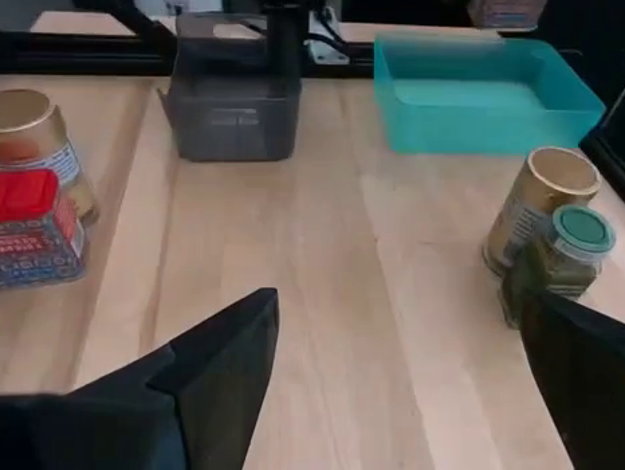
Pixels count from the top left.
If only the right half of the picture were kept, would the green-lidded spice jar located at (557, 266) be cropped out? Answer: No
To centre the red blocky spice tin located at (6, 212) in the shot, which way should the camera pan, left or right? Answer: Left
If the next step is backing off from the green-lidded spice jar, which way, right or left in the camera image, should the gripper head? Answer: Left
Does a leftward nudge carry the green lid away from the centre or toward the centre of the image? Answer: Toward the centre
